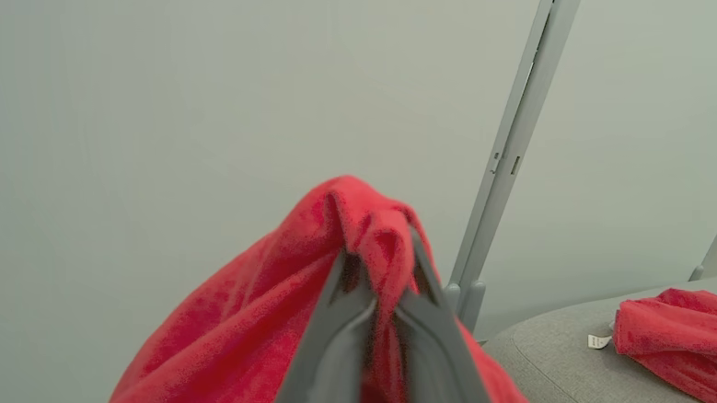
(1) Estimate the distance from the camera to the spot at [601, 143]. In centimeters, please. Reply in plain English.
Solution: About 88.7cm.
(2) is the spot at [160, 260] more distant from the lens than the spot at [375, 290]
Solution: yes
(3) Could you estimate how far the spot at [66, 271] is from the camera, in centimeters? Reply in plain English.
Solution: Estimated at 51.9cm.
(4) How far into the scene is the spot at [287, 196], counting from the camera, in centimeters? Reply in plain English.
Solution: The spot at [287, 196] sits about 61.3cm away.
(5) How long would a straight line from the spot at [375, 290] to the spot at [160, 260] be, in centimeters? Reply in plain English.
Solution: 54.7cm
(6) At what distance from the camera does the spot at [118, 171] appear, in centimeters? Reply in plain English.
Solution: That's 50.4cm.
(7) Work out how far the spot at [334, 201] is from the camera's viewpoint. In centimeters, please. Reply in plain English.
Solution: About 10.1cm.
